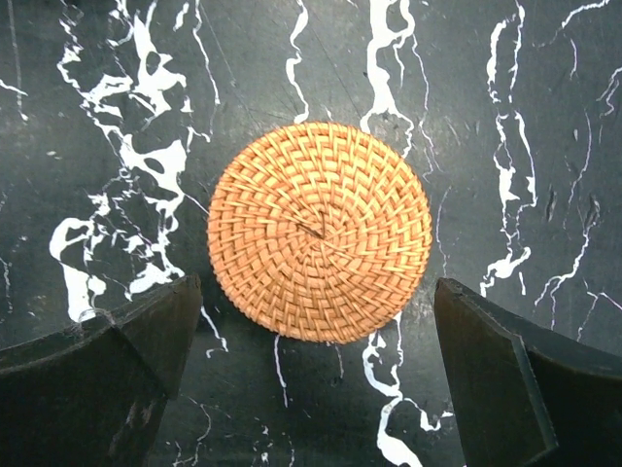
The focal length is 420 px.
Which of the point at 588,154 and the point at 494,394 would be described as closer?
the point at 494,394

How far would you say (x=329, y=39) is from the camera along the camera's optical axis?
18.3 cm

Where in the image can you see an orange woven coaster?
(320, 233)

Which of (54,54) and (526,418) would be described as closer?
(526,418)

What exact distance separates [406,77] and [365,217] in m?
0.065

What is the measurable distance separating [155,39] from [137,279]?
0.340 feet

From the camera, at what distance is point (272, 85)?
18.5 cm

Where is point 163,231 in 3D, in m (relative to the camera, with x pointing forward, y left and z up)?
(0.190, 0.065, 0.001)

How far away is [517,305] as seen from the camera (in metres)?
0.198

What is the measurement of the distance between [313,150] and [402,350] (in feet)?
0.336

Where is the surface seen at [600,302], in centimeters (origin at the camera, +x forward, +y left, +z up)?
(19.8, -14.3, -3.4)

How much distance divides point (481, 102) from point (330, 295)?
111mm

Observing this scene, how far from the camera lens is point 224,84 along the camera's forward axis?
0.184m

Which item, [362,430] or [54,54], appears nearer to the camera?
[54,54]

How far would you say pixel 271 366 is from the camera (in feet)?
0.649

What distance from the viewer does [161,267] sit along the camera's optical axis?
19.2cm

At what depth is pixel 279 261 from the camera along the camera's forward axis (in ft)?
0.602

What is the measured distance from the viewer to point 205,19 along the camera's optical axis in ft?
0.595
